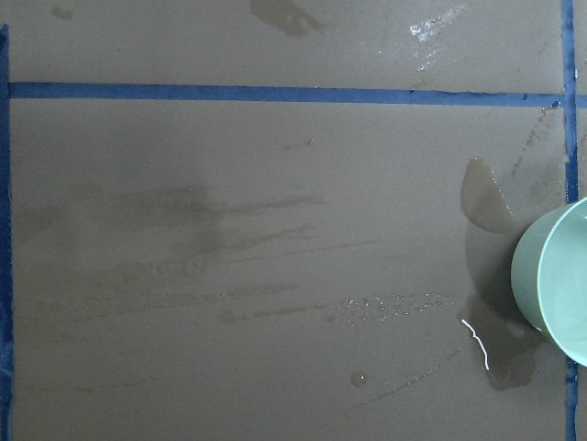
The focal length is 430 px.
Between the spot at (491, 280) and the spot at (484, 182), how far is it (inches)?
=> A string stretched from the spot at (484, 182) to the spot at (491, 280) would measure 2.8 in.
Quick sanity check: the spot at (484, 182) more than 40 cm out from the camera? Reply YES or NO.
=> NO
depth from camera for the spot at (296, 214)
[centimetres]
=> In this image, the depth of the spot at (296, 214) is roughly 29.1 cm.
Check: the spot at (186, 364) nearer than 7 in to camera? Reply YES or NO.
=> NO
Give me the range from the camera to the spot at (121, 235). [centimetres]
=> The camera sees the spot at (121, 235) at a depth of 27.5 cm.
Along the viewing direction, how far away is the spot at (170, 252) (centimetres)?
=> In camera coordinates, the spot at (170, 252) has a depth of 27.9 cm.
